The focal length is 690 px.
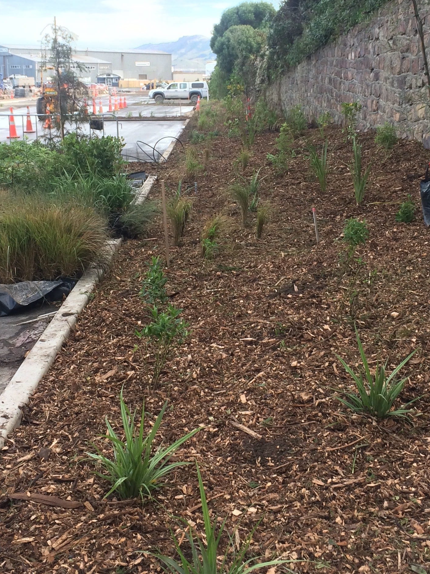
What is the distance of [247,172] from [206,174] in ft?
2.95

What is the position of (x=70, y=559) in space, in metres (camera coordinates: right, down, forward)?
(-0.50, 0.93, 2.49)

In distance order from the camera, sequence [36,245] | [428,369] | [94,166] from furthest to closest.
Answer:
[94,166] → [36,245] → [428,369]

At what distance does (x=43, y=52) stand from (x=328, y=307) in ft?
35.7

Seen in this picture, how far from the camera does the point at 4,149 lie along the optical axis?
33.8 ft

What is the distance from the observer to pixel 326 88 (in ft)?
47.3

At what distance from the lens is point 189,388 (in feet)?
11.9

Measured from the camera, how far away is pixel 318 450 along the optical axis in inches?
115

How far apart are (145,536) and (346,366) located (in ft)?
3.31

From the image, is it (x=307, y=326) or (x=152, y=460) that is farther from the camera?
(x=307, y=326)

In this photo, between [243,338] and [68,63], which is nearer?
[243,338]

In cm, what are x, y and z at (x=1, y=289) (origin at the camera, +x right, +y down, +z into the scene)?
(-173, 1, 564)

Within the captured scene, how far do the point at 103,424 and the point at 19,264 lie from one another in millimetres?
2944

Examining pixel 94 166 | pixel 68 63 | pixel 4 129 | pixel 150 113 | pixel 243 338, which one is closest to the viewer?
pixel 243 338

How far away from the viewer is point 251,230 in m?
6.46

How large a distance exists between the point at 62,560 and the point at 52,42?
1239cm

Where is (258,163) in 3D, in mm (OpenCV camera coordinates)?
(699, -1971, 10917)

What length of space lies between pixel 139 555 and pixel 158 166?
10331 millimetres

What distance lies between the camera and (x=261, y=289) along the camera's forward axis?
4.82 metres

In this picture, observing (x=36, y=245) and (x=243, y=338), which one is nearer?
(x=243, y=338)

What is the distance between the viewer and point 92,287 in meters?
5.62

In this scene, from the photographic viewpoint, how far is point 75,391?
149 inches

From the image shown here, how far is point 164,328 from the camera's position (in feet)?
12.3
